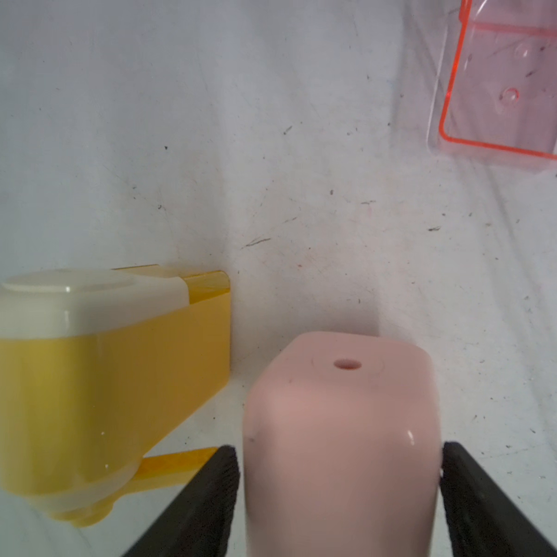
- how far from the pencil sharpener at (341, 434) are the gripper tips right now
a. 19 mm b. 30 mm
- b. 30 mm
